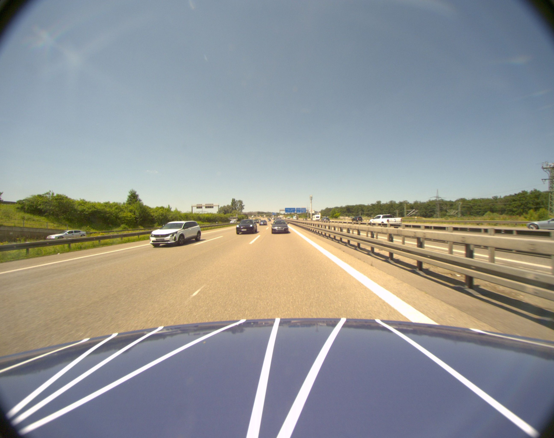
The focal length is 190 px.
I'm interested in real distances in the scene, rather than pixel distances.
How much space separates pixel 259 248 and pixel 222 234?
1292 centimetres

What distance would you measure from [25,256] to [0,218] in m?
31.0

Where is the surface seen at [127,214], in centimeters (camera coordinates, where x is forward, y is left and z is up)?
(4581, 3537, 153)

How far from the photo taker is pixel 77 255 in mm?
11110

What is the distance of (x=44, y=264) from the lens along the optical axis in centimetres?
864

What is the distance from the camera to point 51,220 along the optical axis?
33.4m

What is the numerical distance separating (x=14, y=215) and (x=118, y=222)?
15.3 meters

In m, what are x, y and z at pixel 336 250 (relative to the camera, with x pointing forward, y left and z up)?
(9.58, -2.89, -1.44)

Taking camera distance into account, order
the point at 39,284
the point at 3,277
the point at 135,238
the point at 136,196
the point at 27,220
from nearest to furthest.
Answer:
the point at 39,284
the point at 3,277
the point at 135,238
the point at 27,220
the point at 136,196

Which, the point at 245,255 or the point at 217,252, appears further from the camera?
the point at 217,252

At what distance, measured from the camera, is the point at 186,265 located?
751 centimetres

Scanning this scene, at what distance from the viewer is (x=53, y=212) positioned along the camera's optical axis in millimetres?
32892

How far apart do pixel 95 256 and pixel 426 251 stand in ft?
54.5

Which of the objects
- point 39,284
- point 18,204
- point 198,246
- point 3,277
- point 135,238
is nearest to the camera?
point 39,284

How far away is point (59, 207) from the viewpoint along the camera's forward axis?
34387mm

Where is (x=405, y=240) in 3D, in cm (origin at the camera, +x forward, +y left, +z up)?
(539, -352, -52)

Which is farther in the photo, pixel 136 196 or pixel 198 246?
pixel 136 196

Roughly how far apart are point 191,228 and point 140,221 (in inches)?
1764

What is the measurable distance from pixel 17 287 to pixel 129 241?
12095mm

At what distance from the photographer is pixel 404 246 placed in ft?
31.5

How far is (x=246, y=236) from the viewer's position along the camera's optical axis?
61.5 ft

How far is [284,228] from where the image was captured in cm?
2260

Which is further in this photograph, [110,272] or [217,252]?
[217,252]
